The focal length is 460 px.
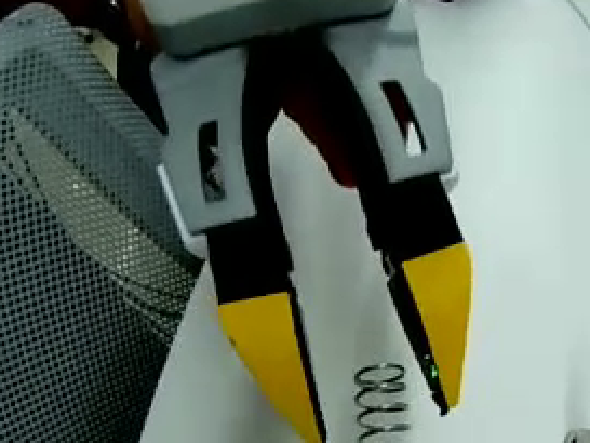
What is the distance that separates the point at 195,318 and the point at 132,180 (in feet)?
0.254

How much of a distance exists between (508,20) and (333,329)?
1.064 ft

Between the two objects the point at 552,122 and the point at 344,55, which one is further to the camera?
the point at 552,122

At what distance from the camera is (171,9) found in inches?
4.54

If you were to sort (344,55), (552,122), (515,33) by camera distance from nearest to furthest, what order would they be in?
(344,55) < (552,122) < (515,33)

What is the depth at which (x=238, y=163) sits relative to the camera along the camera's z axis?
0.425ft

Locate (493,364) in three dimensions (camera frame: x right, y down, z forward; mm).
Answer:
(89, 64, 186)

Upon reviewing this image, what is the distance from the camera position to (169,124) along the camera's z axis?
0.437 ft

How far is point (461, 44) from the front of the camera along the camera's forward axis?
1.094 feet

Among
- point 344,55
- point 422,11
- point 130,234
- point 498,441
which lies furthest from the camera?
point 422,11

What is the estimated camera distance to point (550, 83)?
0.970 feet

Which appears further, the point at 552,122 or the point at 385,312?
the point at 552,122

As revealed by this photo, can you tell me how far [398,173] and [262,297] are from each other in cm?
5.0

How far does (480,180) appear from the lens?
248mm

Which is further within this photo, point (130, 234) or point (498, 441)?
point (130, 234)

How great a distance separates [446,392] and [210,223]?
0.080m

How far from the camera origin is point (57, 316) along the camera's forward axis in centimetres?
20.2

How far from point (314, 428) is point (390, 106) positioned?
0.309 ft

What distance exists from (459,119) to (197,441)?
0.796ft

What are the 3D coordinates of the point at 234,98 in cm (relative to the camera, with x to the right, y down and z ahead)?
(-1.9, -3.7, 13.4)

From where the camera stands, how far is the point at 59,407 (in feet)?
0.645

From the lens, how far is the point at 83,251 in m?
0.216

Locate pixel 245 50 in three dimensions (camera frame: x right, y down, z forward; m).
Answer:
(-0.017, -0.054, 0.137)
